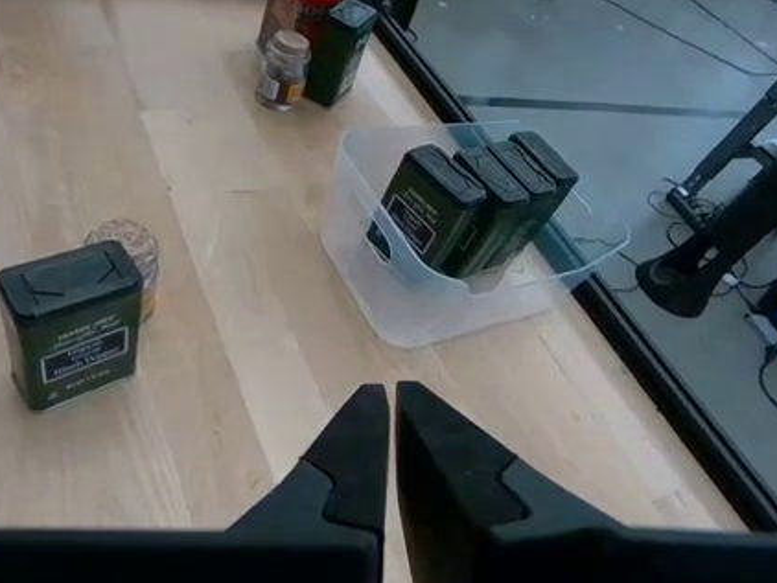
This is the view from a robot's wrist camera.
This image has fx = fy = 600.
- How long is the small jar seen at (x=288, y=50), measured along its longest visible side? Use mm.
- Estimated 64 mm.
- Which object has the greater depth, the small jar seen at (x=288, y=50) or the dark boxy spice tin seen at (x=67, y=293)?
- The small jar, by depth.
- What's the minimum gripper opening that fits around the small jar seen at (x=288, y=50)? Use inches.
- It measures about 1.6 in.
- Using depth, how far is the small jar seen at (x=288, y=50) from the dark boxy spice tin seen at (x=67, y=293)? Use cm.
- It comes to 33.2 cm.
